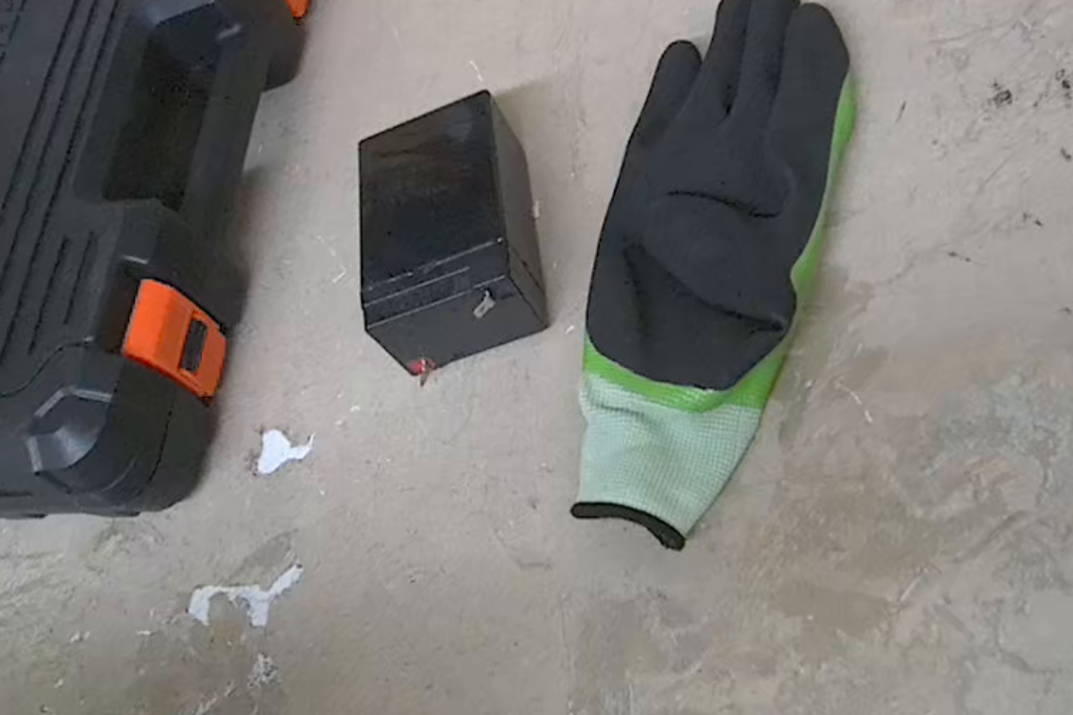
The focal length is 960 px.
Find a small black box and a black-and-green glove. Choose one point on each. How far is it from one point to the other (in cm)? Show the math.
Small black box: at (445, 263), depth ~ 40.3 cm
Black-and-green glove: at (719, 198), depth ~ 40.1 cm
Gap across the image ~ 11.8 cm
Depth gap = 40.3 - 40.1 = 0.2 cm
Straight-line distance = sqrt(gap across the image**2 + depth gap**2) = sqrt(11.8**2 + 0.2**2) = 11.8 cm
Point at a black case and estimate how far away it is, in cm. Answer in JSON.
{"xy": [85, 50], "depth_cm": 50.8}
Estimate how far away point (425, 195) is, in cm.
42.3
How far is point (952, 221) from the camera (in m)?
0.382
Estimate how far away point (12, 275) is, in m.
0.459
